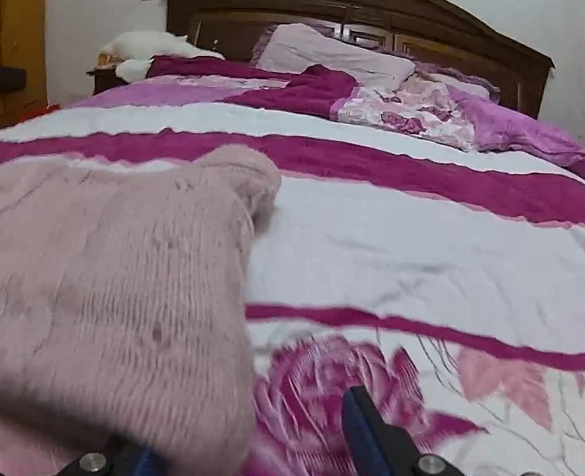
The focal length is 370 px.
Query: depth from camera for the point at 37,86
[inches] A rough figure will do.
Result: 71 in or so.
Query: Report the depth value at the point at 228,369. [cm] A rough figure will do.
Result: Approximately 11 cm.
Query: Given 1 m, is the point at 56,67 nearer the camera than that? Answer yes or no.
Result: No
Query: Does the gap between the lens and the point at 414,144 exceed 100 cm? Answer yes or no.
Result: No
